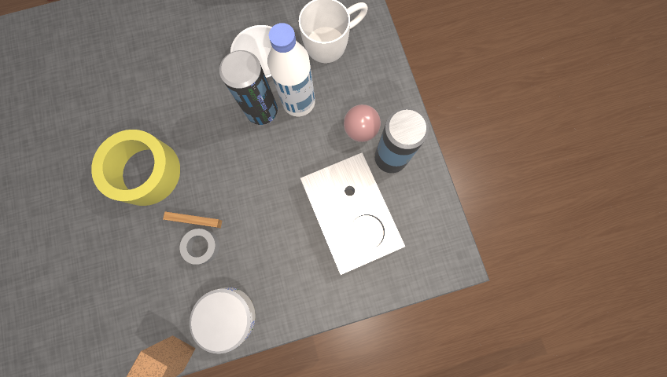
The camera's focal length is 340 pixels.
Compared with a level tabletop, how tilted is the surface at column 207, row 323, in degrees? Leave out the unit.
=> 0
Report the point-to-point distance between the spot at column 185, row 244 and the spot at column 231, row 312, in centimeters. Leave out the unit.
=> 12.3
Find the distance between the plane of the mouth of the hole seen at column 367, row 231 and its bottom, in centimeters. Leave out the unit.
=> 1.6
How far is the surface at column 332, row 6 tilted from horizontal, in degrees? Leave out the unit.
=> 89
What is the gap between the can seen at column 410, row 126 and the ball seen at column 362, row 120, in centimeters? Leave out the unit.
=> 1.2
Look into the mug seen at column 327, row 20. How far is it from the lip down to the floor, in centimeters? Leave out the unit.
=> 5.9
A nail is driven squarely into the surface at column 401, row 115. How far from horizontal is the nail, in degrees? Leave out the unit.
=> 89
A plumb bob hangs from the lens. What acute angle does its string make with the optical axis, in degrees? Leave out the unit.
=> 11
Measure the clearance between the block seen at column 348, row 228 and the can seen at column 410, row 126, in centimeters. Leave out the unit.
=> 1.7
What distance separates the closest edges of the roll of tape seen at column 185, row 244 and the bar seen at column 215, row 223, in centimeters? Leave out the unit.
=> 0.6
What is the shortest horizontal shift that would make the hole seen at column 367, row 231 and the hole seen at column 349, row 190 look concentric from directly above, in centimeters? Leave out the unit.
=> 6.5
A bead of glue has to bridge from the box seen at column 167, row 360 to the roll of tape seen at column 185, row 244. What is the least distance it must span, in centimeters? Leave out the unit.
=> 10.6
